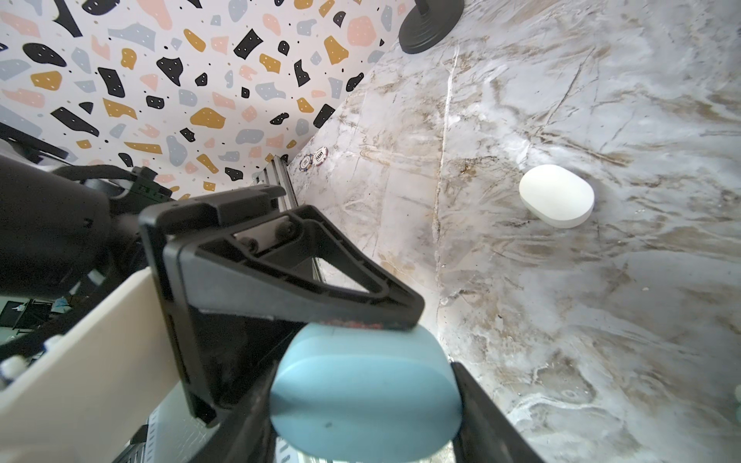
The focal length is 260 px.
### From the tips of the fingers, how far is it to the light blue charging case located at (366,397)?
2.2 cm.

